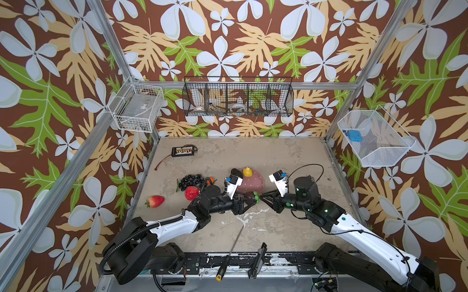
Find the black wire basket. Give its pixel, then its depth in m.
(206, 96), 0.984 m
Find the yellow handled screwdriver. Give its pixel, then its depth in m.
(222, 270), 0.723 m
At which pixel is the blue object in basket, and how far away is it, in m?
(355, 136), 0.875 m
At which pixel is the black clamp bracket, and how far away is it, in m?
(252, 273), 0.716 m
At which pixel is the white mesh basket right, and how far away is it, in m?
(375, 138), 0.841 m
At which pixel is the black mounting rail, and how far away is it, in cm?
(272, 263), 76.5 cm
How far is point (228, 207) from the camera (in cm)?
69.4
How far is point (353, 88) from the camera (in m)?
0.95
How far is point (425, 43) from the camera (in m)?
0.63
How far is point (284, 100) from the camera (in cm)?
99.6
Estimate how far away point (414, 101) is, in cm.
66.0
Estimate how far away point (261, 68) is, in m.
0.89
